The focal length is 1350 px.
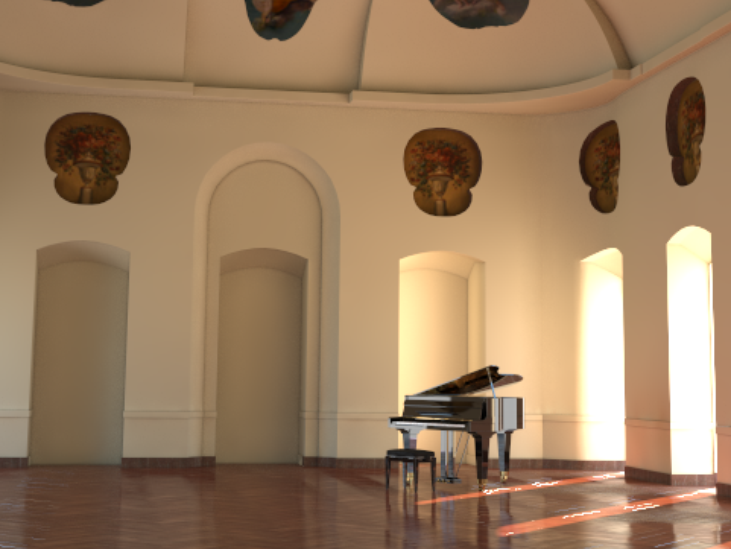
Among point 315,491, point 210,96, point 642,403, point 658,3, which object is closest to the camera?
point 315,491

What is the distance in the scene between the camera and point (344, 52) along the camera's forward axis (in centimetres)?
1980

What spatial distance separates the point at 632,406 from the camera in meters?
18.5

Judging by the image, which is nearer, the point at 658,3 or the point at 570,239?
the point at 658,3

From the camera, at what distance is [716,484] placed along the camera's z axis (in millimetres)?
15812

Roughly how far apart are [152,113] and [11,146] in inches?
81.3

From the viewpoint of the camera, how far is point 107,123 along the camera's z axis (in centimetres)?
1959

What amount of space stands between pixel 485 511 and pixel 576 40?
7.98 metres

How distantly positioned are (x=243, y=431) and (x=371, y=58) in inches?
232

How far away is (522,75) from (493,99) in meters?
0.55

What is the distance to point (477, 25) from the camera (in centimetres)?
1944

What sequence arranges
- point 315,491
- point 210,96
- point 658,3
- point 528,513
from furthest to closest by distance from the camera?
point 210,96
point 658,3
point 315,491
point 528,513

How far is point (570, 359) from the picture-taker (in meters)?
20.1

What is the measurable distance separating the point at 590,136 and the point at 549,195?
1093 millimetres

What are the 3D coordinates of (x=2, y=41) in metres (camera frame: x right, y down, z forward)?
(-4.95, -3.17, 18.15)

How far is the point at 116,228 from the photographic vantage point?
762 inches

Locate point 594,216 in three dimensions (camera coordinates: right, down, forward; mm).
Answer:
(3388, -859, 19915)

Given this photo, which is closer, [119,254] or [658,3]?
[658,3]

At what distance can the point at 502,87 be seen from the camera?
19861 millimetres

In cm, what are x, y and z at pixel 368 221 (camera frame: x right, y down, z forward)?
(5, -80, 2002)

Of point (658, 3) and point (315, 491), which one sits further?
point (658, 3)

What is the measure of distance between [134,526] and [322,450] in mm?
8404

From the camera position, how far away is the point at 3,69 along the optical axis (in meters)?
18.2
